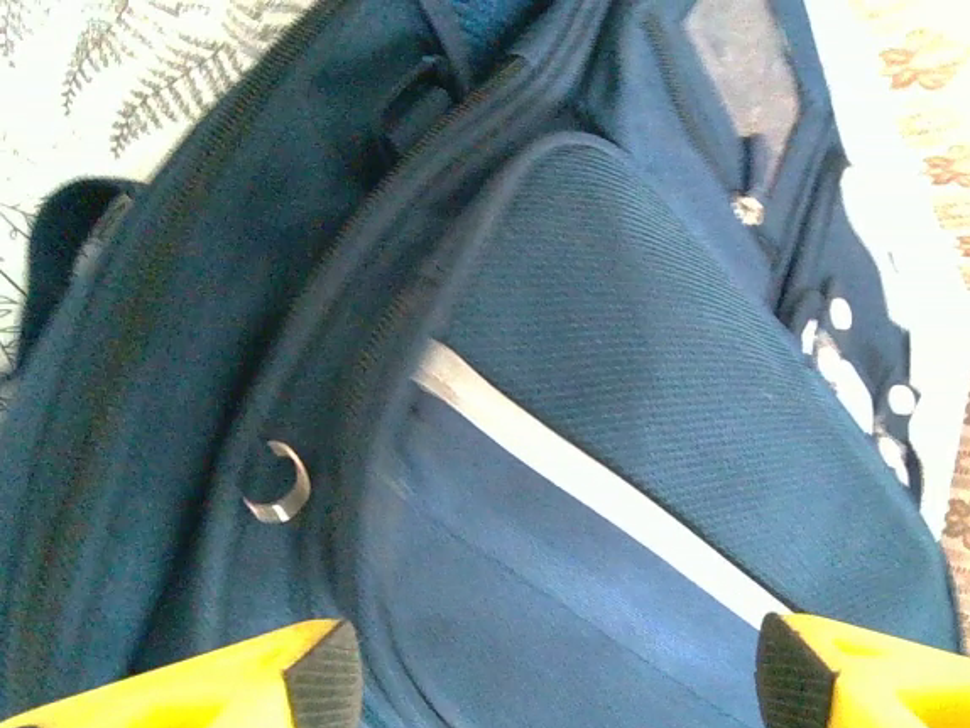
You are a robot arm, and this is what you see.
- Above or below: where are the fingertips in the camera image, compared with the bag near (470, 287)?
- Below
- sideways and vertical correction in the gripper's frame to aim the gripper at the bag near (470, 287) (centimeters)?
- 1.8 centimeters to the left, 3.3 centimeters up
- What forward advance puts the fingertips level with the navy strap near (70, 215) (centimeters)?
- 9.6 centimeters
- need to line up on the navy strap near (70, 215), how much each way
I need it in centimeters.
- 12.0 centimeters to the left, 4.4 centimeters up
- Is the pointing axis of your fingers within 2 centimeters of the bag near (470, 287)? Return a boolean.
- False
